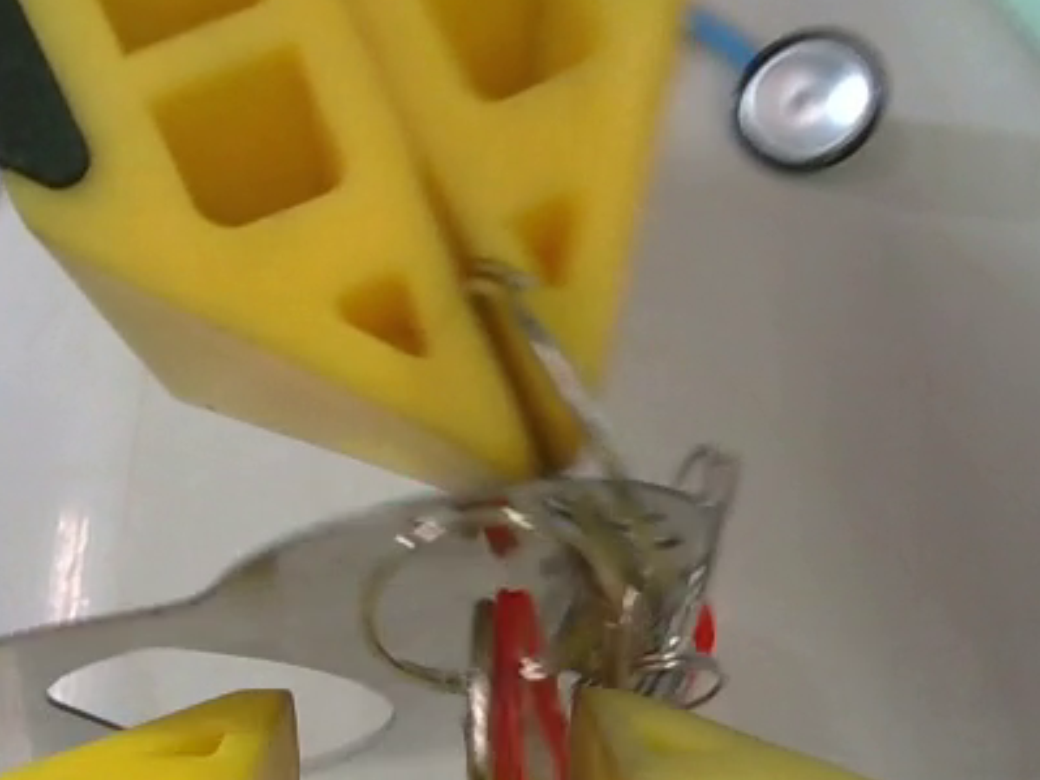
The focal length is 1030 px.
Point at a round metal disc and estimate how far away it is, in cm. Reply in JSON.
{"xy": [817, 90], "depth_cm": 31.9}
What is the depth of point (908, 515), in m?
0.269
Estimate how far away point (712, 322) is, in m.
0.300
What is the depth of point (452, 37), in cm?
7.4
